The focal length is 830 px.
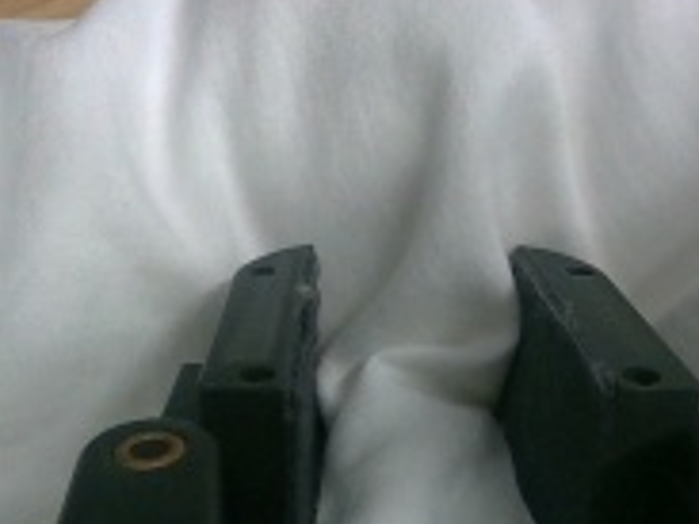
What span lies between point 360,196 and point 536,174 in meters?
0.028

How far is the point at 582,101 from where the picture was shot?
14.2cm

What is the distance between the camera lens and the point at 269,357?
0.272 feet

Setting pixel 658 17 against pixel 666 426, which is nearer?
pixel 666 426

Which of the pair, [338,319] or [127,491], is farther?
[338,319]

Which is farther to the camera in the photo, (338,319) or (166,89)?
(166,89)

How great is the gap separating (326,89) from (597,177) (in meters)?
0.048

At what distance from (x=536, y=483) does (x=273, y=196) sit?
0.227 feet

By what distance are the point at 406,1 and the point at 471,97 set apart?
0.025 metres

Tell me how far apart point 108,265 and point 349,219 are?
4.0cm

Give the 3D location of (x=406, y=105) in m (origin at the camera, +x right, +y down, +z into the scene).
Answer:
(0.009, -0.026, 0.138)

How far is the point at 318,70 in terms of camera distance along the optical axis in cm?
14.6

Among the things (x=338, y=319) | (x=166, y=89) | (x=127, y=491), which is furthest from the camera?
(x=166, y=89)

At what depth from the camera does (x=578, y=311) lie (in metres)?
0.092

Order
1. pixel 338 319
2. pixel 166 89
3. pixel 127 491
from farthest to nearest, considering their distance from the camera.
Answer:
pixel 166 89
pixel 338 319
pixel 127 491

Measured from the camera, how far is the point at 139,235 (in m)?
0.138

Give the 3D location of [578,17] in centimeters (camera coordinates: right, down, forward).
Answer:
(4.1, -4.4, 15.0)

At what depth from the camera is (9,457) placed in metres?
0.115

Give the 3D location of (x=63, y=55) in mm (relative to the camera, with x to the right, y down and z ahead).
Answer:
(-55, -39, 160)

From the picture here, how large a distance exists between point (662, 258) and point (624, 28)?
0.043 metres

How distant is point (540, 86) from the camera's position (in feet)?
0.452

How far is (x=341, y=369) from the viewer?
0.394ft

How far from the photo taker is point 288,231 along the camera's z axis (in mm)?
140
